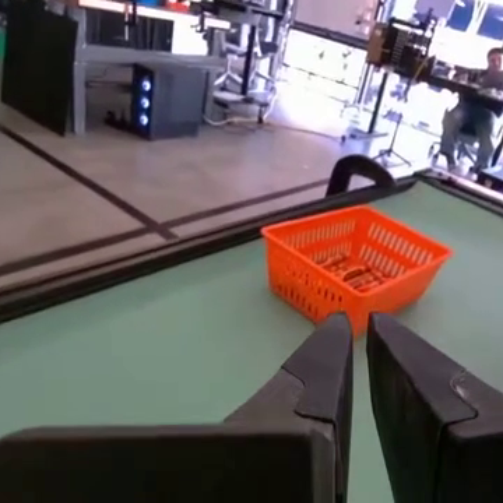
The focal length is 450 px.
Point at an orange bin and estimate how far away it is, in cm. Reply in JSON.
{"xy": [355, 235], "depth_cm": 48.8}
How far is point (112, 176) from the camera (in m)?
2.348
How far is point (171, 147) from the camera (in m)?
2.924
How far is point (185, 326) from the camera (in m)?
0.340
